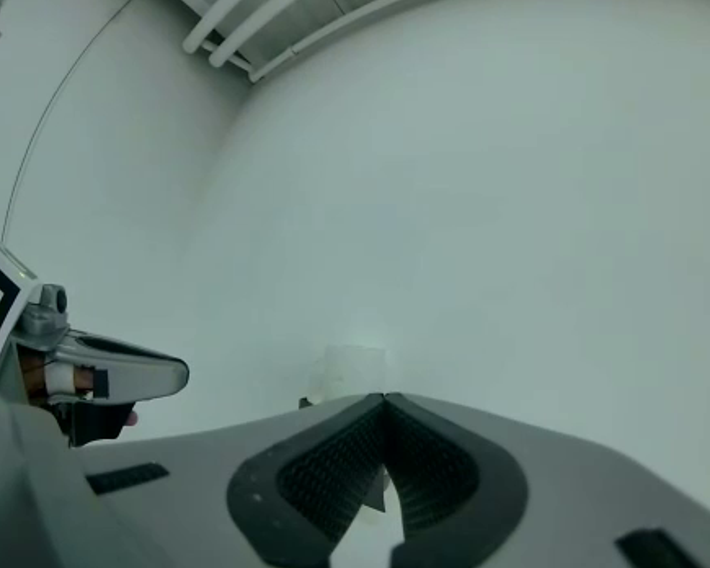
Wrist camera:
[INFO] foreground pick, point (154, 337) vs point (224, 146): Point (154, 337).
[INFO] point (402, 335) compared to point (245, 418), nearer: Point (402, 335).
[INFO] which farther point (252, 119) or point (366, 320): Point (252, 119).
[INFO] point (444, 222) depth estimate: 38.9 centimeters.
